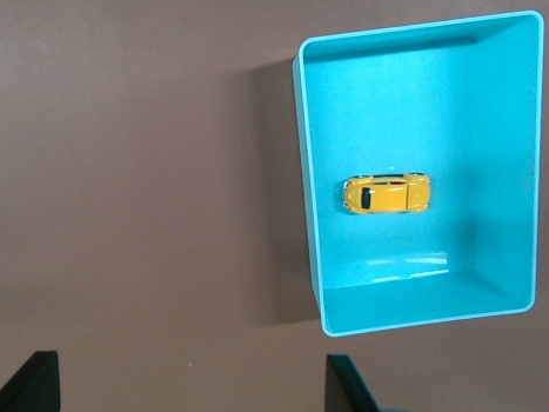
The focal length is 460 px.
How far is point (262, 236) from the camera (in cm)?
57.9
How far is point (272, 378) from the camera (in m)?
0.626
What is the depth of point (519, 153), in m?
0.489
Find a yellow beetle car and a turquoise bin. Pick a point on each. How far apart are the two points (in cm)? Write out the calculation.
Yellow beetle car: at (367, 193), depth ≈ 53.6 cm
Turquoise bin: at (437, 99), depth ≈ 54.3 cm
Gap across the image ≈ 14.3 cm
Depth gap = 54.3 − 53.6 = 0.7 cm
Total distance = √(gap across the image² + depth gap²) = √(14.3² + 0.7²) = 14.3 cm
